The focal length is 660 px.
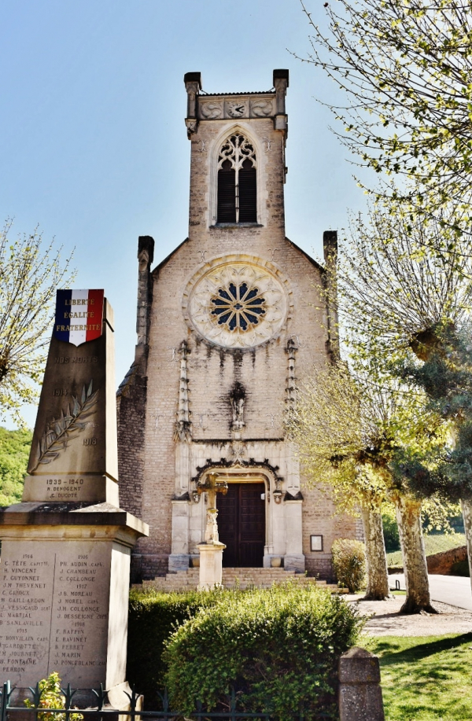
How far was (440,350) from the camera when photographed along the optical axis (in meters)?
9.73

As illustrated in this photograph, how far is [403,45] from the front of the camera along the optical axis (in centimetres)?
717

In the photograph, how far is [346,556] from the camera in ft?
66.7

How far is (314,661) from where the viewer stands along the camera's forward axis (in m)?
5.20

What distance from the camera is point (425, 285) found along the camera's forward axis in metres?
12.4

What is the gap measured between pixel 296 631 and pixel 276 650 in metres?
0.21

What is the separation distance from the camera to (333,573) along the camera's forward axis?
67.3 ft

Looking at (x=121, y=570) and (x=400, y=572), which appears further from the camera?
(x=400, y=572)

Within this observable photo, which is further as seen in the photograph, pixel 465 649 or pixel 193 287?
pixel 193 287

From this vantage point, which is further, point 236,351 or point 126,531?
point 236,351

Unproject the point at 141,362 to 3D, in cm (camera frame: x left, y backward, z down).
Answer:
(325, -2261, 8)

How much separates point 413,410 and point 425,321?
1944 millimetres

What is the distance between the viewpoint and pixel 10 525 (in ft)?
22.3

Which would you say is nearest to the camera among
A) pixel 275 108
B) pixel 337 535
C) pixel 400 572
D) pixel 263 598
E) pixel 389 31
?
pixel 263 598

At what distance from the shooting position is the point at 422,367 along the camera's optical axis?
8146 mm

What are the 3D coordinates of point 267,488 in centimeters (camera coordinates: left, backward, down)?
(-101, -2150, 416)

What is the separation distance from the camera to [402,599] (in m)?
21.7

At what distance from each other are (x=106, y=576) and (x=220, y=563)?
9183 millimetres

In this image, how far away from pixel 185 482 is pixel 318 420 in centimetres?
533

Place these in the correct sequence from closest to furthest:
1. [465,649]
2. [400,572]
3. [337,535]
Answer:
[465,649]
[337,535]
[400,572]

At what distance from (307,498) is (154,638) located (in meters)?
13.0

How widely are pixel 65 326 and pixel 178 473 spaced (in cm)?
1411

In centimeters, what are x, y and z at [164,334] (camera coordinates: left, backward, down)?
(252, -2307, -91)
